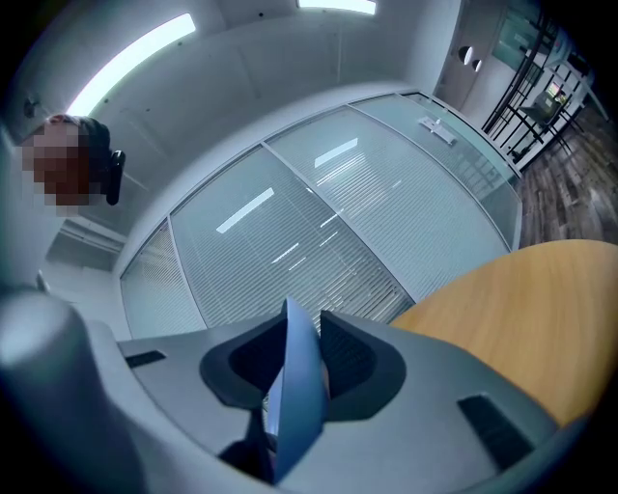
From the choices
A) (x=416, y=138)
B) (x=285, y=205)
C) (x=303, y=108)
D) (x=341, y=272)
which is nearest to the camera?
(x=341, y=272)

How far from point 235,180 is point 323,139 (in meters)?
0.839

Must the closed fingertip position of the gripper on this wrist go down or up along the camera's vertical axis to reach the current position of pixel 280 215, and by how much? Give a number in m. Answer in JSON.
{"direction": "up", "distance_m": 0.233}

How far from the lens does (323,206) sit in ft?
3.016

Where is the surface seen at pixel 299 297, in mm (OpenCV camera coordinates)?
(-42, 302, 776)

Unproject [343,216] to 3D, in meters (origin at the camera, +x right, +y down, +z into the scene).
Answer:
(0.220, -0.163, 0.870)

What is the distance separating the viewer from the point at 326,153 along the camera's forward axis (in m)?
1.055

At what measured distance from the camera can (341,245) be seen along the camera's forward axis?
2.751 feet

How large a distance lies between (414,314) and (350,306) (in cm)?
32.7

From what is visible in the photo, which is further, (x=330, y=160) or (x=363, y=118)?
(x=363, y=118)

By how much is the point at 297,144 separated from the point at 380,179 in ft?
2.476

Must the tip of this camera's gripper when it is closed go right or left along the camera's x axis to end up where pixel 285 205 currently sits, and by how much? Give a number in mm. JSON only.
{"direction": "left", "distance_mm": 140}

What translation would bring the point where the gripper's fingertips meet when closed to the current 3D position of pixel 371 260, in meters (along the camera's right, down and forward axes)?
(0.376, 0.045, 0.691)

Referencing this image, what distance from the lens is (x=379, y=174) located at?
95.5cm

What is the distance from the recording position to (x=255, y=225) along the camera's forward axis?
931 mm

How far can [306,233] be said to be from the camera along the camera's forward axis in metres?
0.879

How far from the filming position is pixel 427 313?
0.466 m

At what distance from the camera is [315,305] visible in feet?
2.481

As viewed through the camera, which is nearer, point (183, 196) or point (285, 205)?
point (285, 205)

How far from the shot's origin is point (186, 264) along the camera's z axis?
90.3 cm

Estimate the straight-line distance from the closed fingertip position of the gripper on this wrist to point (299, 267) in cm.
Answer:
72.4

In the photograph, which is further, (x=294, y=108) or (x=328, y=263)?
(x=294, y=108)

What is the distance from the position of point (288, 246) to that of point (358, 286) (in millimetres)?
466

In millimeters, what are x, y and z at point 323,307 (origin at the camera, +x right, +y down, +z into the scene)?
(85, 349, 749)

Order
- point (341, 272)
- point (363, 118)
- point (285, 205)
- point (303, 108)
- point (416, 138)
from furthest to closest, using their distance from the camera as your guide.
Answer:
point (303, 108) > point (363, 118) > point (416, 138) > point (285, 205) > point (341, 272)

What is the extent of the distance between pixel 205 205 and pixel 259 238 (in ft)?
2.049

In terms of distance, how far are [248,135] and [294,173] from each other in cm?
81.9
